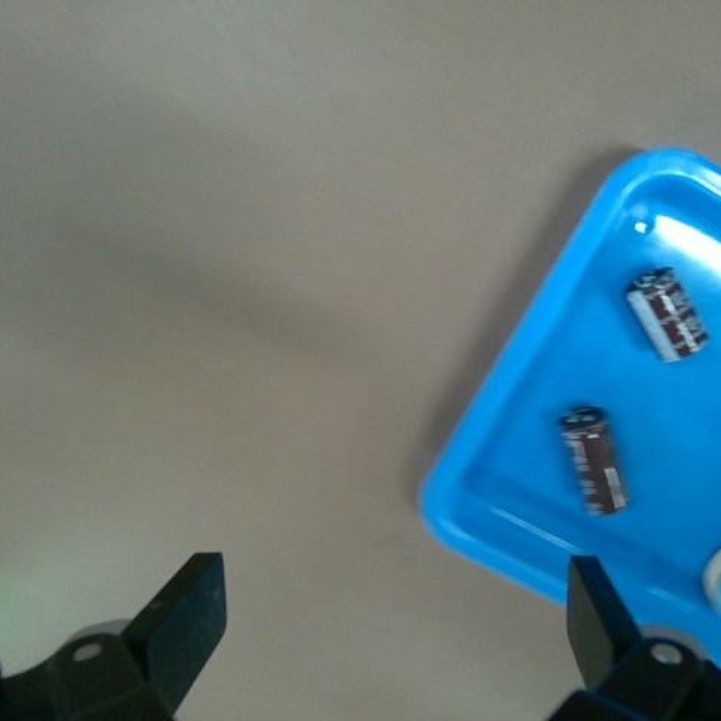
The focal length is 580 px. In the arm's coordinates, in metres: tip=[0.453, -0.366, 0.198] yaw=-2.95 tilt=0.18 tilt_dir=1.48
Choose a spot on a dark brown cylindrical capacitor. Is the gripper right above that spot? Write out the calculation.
Dark brown cylindrical capacitor: pixel (657, 296)
Where the gripper would land: (432, 380)
Gap right in the picture ≈ 0.123 m
Gap up in the picture ≈ 0.056 m
Picture right, in the arm's axes = (cos(yaw), sin(yaw)) = (cos(-2.95), sin(-2.95)) = (-0.982, -0.190)
Picture up, in the arm's axes = (-sin(yaw), cos(yaw)) = (0.190, -0.982)
Move = gap right × picture right + gap up × picture up = 0.123 × (-0.982, -0.190) + 0.056 × (0.190, -0.982) = (-0.110, -0.078) m
New position = tip + move = (0.453, -0.366) + (-0.110, -0.078) = (0.343, -0.444) m
Distance to move = √((-0.110)² + (-0.078)²) = 0.135 m
Lined up (within 0.02 m)? 0.135 ≥ 0.02, so no
